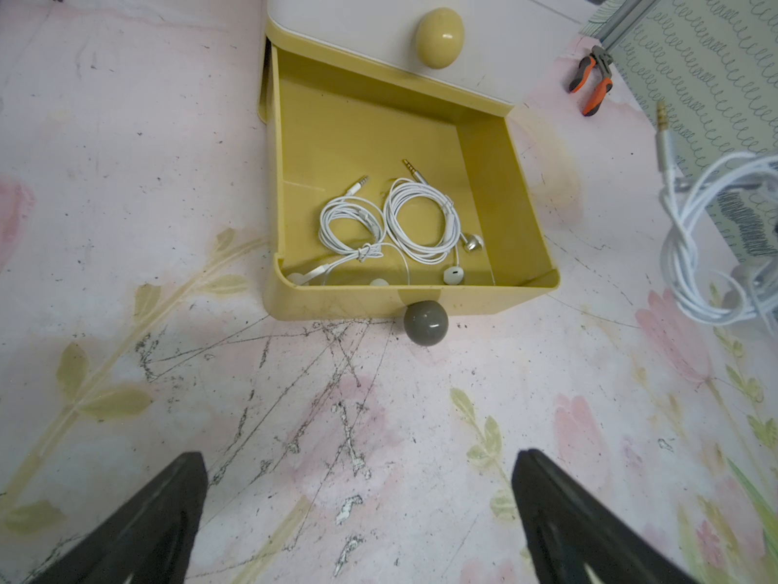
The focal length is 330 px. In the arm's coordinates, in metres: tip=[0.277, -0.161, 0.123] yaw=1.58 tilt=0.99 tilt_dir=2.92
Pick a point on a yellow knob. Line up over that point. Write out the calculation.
Yellow knob: at (439, 37)
Going straight down, the gripper lands at: (298, 468)
Gap right in the picture: about 0.044 m
Gap up in the picture: about 0.206 m
Picture right, in the arm's axes = (cos(yaw), sin(yaw)) = (cos(1.58), sin(1.58)) = (-0.009, 1.000)
Picture up, in the arm's axes = (-sin(yaw), cos(yaw)) = (-1.000, -0.009)
Move = gap right * picture right + gap up * picture up = 0.044 * (-0.009, 1.000) + 0.206 * (-1.000, -0.009) = (-0.206, 0.042) m
Goal = tip + move = (0.277, -0.161) + (-0.206, 0.042) = (0.071, -0.119) m
Distance to move = sqrt((-0.206)^2 + 0.042^2) = 0.210 m
Lined up before moving (within 0.02 m)? 0.210 >= 0.02, so no
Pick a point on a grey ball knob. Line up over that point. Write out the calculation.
Grey ball knob: at (426, 315)
Going straight down, the gripper lands at: (298, 468)
Gap right in the picture: about 0.066 m
Gap up in the picture: about 0.079 m
Picture right, in the arm's axes = (cos(yaw), sin(yaw)) = (cos(1.58), sin(1.58)) = (-0.009, 1.000)
Picture up, in the arm's axes = (-sin(yaw), cos(yaw)) = (-1.000, -0.009)
Move = gap right * picture right + gap up * picture up = 0.066 * (-0.009, 1.000) + 0.079 * (-1.000, -0.009) = (-0.080, 0.065) m
Goal = tip + move = (0.277, -0.161) + (-0.080, 0.065) = (0.197, -0.096) m
Distance to move = sqrt((-0.080)^2 + 0.065^2) = 0.103 m
Lined up before moving (within 0.02 m)? 0.103 >= 0.02, so no
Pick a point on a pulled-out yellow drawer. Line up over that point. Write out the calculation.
Pulled-out yellow drawer: at (348, 122)
Going straight down, the gripper lands at: (298, 468)
Gap right in the picture: about 0.019 m
Gap up in the picture: about 0.251 m
Picture right, in the arm's axes = (cos(yaw), sin(yaw)) = (cos(1.58), sin(1.58)) = (-0.009, 1.000)
Picture up, in the arm's axes = (-sin(yaw), cos(yaw)) = (-1.000, -0.009)
Move = gap right * picture right + gap up * picture up = 0.019 * (-0.009, 1.000) + 0.251 * (-1.000, -0.009) = (-0.251, 0.017) m
Goal = tip + move = (0.277, -0.161) + (-0.251, 0.017) = (0.026, -0.144) m
Distance to move = sqrt((-0.251)^2 + 0.017^2) = 0.252 m
Lined up before moving (within 0.02 m)? 0.252 >= 0.02, so no
